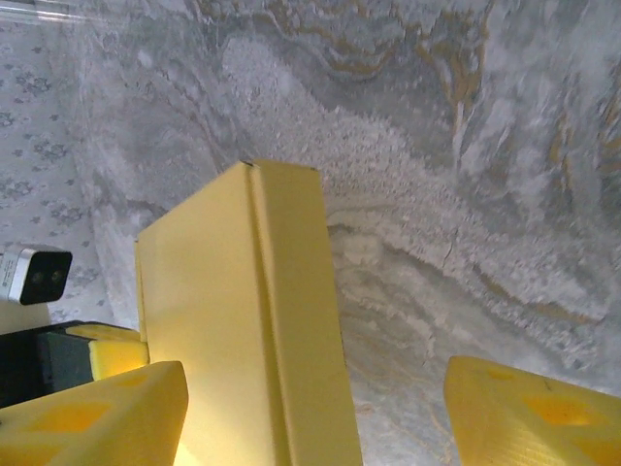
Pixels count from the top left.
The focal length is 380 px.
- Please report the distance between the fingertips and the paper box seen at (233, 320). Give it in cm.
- 6.1 centimeters
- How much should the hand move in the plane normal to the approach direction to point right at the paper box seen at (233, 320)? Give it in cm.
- left 3.1 centimeters / down 2.0 centimeters
